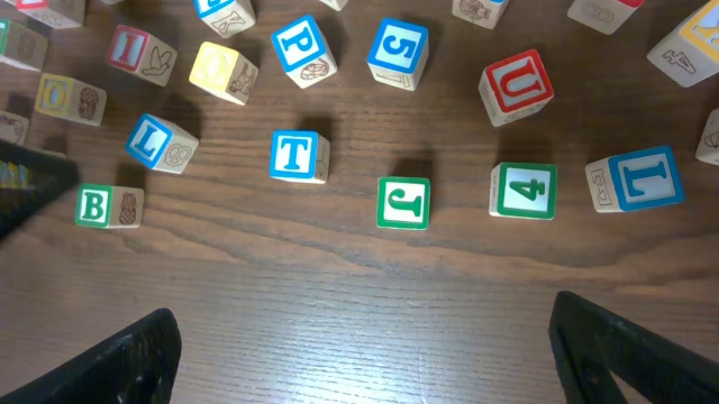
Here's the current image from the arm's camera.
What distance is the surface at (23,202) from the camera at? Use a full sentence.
The estimated depth of the surface at (23,202) from the camera is 191 mm.
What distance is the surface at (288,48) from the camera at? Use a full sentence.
The estimated depth of the surface at (288,48) from the camera is 233 mm.
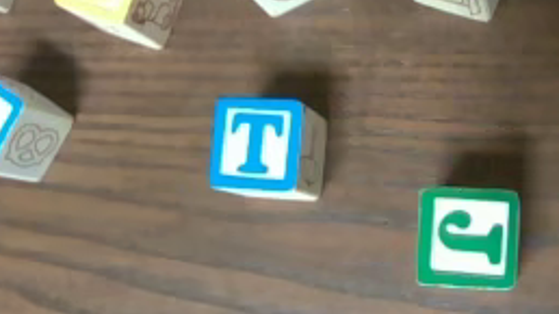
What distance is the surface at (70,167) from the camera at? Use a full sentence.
The estimated depth of the surface at (70,167) from the camera is 292 mm.
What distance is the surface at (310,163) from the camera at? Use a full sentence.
The estimated depth of the surface at (310,163) from the camera is 238 mm.
